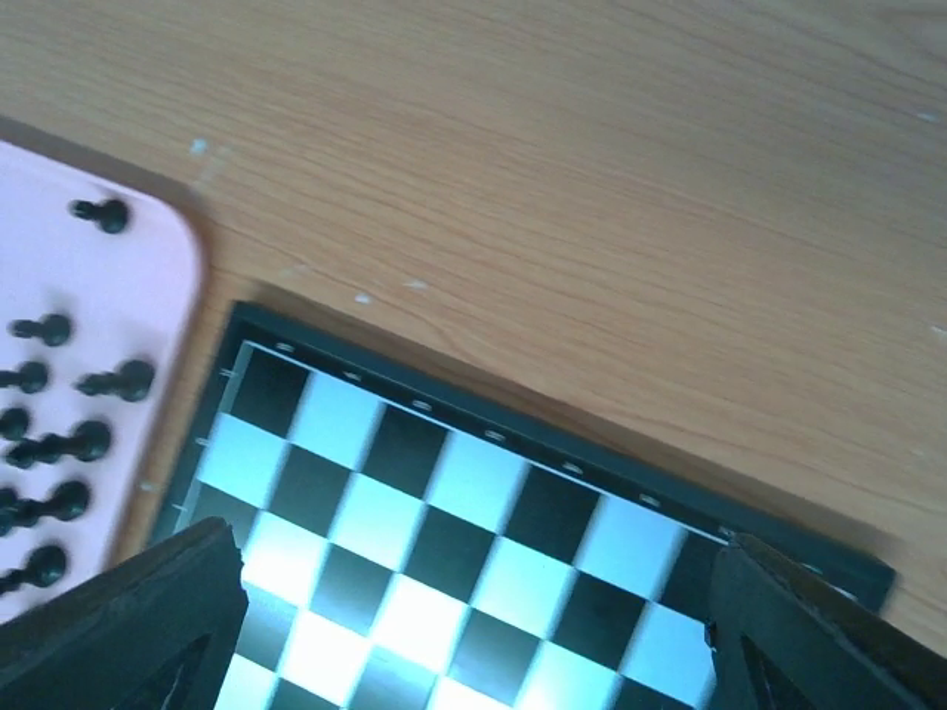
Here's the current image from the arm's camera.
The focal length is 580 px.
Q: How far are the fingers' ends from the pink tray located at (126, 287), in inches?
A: 9.7 in in a straight line.
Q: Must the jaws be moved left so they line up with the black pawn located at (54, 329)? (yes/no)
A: yes
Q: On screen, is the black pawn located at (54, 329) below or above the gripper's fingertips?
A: The black pawn located at (54, 329) appears above the gripper's fingertips in the picture.
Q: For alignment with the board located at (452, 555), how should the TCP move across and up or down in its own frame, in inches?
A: To line the gripper up with the board located at (452, 555) in its own frame, it should move 0.5 in to the left and 4.0 in down.
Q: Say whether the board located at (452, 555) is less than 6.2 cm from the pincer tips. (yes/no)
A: no
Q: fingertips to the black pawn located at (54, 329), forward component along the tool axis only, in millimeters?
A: 169 mm from the fingertips.
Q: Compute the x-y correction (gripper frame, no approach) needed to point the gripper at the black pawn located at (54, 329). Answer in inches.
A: It's 7.8 in to the left and 1.3 in down in the gripper's frame.
